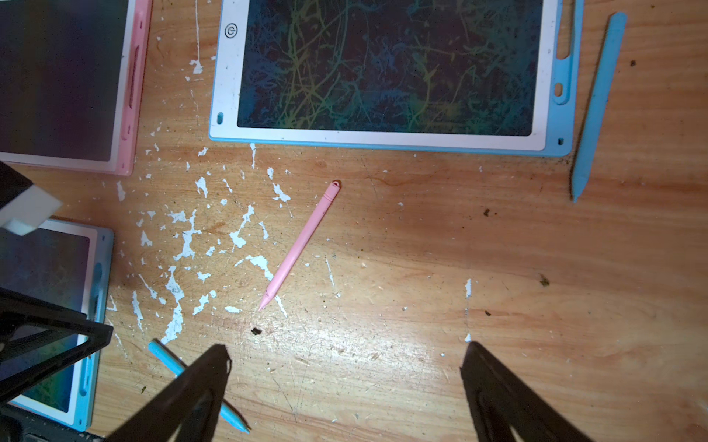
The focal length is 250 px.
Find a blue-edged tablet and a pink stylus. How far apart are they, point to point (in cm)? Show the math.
Blue-edged tablet: pixel (382, 69), depth ≈ 19.6 cm
Pink stylus: pixel (299, 247), depth ≈ 20.5 cm
Gap across the image ≈ 14.8 cm
Depth gap = 20.5 − 19.6 = 0.9 cm
Straight-line distance = √(gap across the image² + depth gap²) = √(14.8² + 0.9²) = 14.8 cm
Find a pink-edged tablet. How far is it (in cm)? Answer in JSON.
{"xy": [57, 76], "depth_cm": 27.3}
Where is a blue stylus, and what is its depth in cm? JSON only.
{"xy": [164, 354], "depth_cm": 23.0}
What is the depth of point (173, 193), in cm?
23.7
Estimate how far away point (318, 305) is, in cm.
20.2
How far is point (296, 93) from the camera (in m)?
0.21
